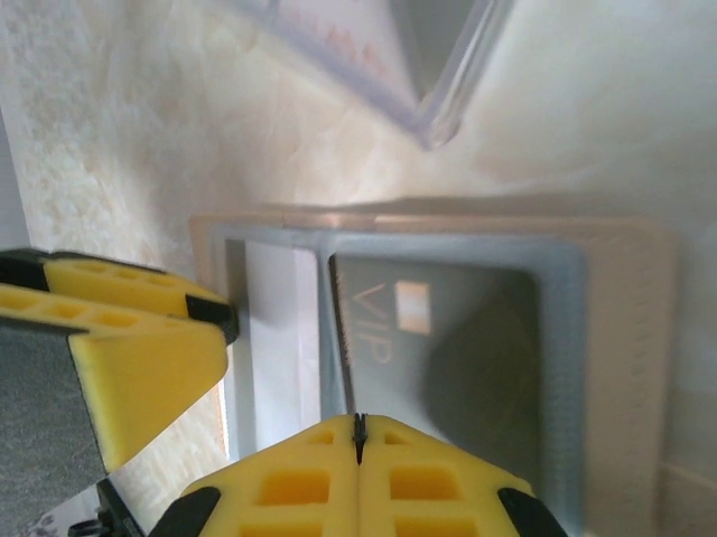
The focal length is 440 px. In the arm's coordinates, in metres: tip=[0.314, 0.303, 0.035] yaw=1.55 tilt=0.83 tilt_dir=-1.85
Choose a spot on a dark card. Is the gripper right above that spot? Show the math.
Dark card: pixel (448, 336)
Where the gripper would land: (429, 398)
Gap right in the picture ≈ 0.005 m
Gap up in the picture ≈ 0.018 m
Picture right, in the arm's axes = (cos(yaw), sin(yaw)) = (cos(1.55), sin(1.55)) = (0.021, 1.000)
Picture up, in the arm's axes = (-sin(yaw), cos(yaw)) = (-1.000, 0.021)
Move = gap right * picture right + gap up * picture up = 0.005 * (0.021, 1.000) + 0.018 * (-1.000, 0.021) = (-0.018, 0.005) m
Target = tip + move = (0.314, 0.303) + (-0.018, 0.005) = (0.296, 0.308) m
Length of the move = sqrt((-0.018)^2 + 0.005^2) = 0.019 m
Lined up (within 0.02 m)? 0.019 < 0.02, so yes
